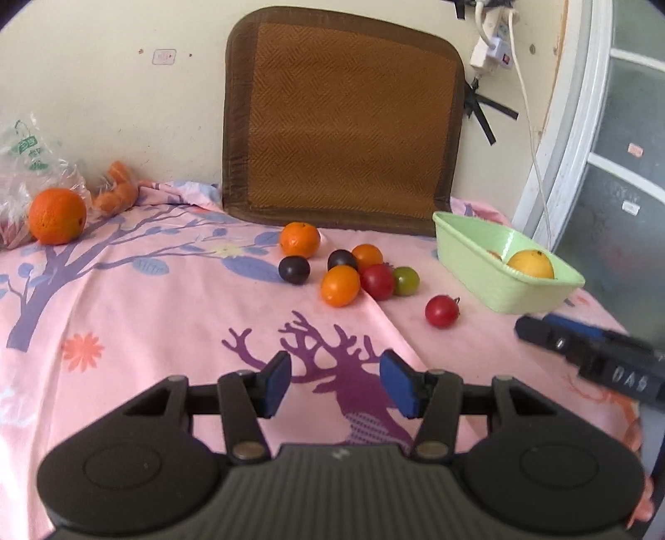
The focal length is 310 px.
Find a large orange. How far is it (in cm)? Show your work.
Pixel: (299, 239)
Endpoints: (279, 237), (320, 242)
Size in the image = √((320 − 279)² + (242 − 237)²) = 41 px
True size ≈ 3.9 cm
Depth = focal length × true size ÷ size in the image = 310 × 3.9 ÷ 41 = 29.5 cm
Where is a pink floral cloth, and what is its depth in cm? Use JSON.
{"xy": [167, 287], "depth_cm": 21.3}
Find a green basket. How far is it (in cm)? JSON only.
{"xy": [504, 289], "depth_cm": 26.9}
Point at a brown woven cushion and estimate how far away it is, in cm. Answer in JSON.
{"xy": [343, 111], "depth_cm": 40.2}
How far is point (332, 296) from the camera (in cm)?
23.2
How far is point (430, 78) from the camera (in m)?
0.397
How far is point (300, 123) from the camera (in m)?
0.395
